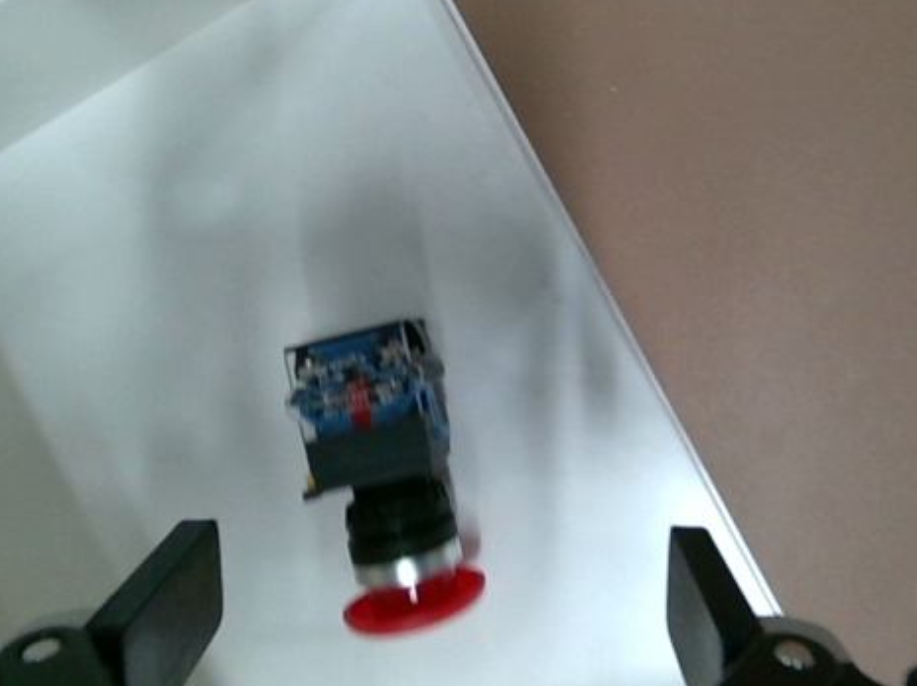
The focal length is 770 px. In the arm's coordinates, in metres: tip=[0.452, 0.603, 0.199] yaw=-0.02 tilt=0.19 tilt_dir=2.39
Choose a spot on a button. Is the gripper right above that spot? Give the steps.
Button: at (375, 452)
Going straight down, the gripper lands at: (490, 477)
Error right in the picture ≈ -0.024 m
Error up in the picture ≈ 0.014 m
Picture right, in the arm's axes = (cos(yaw), sin(yaw)) = (cos(-0.02), sin(-0.02)) = (1.000, -0.020)
Picture up, in the arm's axes = (-sin(yaw), cos(yaw)) = (0.020, 1.000)
Move = error right * picture right + error up * picture up = -0.024 * (1.000, -0.020) + 0.014 * (0.020, 1.000) = (-0.024, 0.014) m
Target = tip + move = (0.452, 0.603) + (-0.024, 0.014) = (0.428, 0.617) m
Distance to move = sqrt((-0.024)^2 + 0.014^2) = 0.028 m
Lined up (within 0.02 m)? 0.028 >= 0.02, so no
